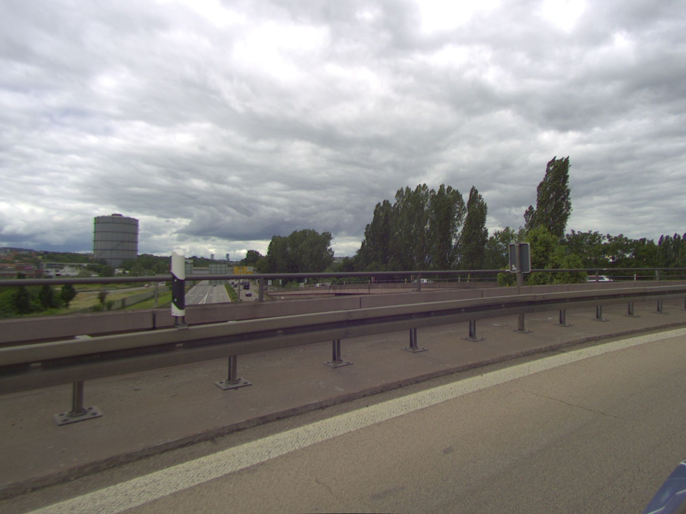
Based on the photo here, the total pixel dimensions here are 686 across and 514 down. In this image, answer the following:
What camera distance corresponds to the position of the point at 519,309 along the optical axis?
6.82m

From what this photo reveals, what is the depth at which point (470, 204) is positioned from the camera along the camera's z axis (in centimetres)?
6984

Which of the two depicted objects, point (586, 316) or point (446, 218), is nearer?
point (586, 316)

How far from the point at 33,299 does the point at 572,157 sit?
92.6 meters

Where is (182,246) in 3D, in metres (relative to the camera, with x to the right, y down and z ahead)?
(-1.38, -0.09, 3.72)

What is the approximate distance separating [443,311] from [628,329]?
14.3 ft

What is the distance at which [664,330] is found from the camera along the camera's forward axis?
7.94 metres

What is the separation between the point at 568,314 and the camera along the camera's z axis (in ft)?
30.0

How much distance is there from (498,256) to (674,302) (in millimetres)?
56800

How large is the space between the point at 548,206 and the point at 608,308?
4782 cm

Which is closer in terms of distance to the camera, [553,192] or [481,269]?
[481,269]

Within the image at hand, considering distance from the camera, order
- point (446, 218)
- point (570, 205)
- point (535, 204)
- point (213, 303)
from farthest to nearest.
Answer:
point (446, 218), point (535, 204), point (570, 205), point (213, 303)

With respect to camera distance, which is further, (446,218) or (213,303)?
(446,218)

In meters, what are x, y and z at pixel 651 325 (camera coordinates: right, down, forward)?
(6.03, 1.28, 8.16)

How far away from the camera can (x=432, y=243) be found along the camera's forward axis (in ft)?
253

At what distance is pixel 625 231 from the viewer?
161ft

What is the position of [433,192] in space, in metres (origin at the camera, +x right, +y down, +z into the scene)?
(16.25, -11.06, 75.51)

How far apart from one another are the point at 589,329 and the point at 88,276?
7.68m

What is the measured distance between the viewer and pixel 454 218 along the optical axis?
72956mm

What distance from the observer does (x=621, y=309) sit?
10173mm

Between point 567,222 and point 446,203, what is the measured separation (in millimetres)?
22022

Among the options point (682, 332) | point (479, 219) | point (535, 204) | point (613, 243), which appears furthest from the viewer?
point (479, 219)

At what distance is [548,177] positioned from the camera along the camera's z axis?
2097 inches
